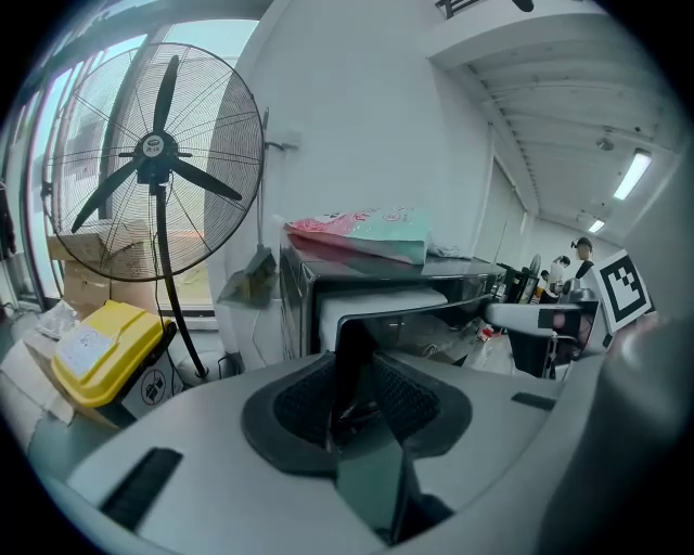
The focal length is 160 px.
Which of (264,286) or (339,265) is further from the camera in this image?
(264,286)

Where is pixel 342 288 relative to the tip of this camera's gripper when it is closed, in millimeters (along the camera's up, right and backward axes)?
(41, -14, -36)

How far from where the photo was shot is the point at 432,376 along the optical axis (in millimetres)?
70

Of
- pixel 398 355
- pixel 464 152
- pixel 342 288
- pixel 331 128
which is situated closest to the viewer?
pixel 398 355

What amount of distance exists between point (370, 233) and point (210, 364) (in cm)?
107.2

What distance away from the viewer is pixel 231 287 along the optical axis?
62.7cm

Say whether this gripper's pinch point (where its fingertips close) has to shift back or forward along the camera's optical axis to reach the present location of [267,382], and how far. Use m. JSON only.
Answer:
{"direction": "back", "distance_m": 0.043}

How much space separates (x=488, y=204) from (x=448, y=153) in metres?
1.298

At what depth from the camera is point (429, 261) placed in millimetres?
251

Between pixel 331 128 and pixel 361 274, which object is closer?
pixel 361 274

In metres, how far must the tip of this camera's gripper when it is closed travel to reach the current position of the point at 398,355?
0.027

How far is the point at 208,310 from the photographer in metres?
0.954

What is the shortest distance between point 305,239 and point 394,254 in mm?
144

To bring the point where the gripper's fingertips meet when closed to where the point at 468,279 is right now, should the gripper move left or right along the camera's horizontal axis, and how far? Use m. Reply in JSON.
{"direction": "right", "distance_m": 0.171}

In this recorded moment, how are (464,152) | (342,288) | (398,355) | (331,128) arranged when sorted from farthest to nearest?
(464,152)
(331,128)
(342,288)
(398,355)

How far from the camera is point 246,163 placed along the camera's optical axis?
18.99 inches

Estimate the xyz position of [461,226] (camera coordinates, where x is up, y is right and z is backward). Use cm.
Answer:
(47.8, 109.5, -137.7)

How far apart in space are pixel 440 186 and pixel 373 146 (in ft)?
2.170

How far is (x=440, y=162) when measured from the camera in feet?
3.284

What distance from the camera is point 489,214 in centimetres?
180.5

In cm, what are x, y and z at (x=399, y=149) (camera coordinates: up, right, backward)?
(77.2, 31.0, -83.2)

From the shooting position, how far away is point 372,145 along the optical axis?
76.5 cm

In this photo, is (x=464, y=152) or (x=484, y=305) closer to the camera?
(x=484, y=305)

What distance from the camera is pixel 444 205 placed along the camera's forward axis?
117.3 centimetres

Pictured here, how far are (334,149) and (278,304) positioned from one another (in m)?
0.795

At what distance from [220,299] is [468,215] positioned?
2.060m

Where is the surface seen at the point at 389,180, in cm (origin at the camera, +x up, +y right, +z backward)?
(57.2, 24.7, -89.3)
